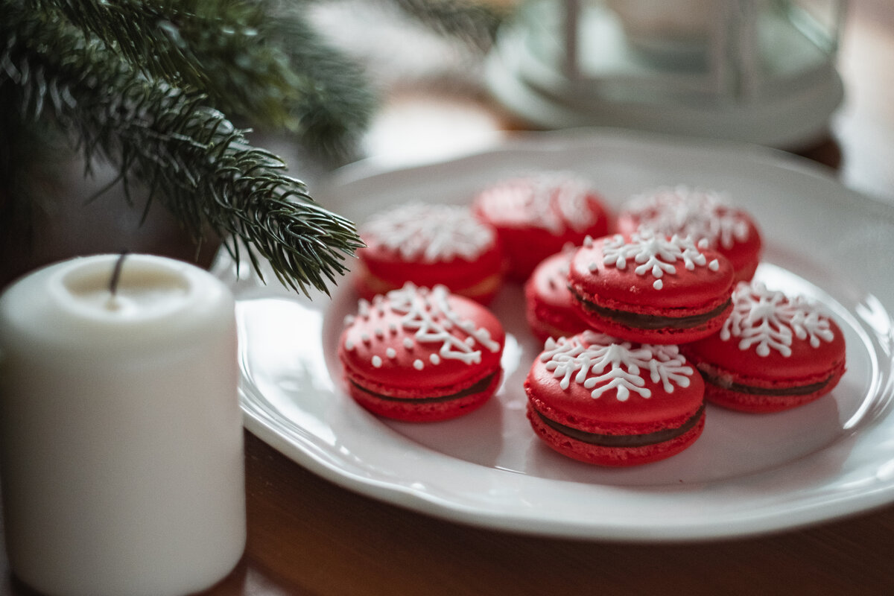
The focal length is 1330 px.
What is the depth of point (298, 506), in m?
0.329
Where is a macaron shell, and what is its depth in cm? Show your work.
Location: (612, 451)
Opposite edges: (540, 439), (687, 448)
Size in pixels = sqrt((687 - 540)**2 + (448 - 439)**2) = 147 px
True size ~ 3.8 cm
Distance = focal length * true size / size in pixels = 1330 * 3.8 / 147 = 34.4 cm
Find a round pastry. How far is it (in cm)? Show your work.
Location: (614, 400)
Opposite edges: (524, 388), (703, 413)
Size in pixels = sqrt((703 - 524)**2 + (413 - 388)**2) = 181 px
True size ~ 4.6 cm
Distance = focal length * true size / size in pixels = 1330 * 4.6 / 181 = 33.8 cm
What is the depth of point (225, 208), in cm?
30.5
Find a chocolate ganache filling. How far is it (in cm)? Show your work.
Location: (624, 438)
Opposite edges: (547, 425), (701, 418)
Size in pixels = sqrt((701 - 547)**2 + (425 - 418)**2) = 154 px
True size ~ 3.9 cm
Distance = focal length * true size / size in pixels = 1330 * 3.9 / 154 = 33.7 cm
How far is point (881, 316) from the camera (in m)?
0.401
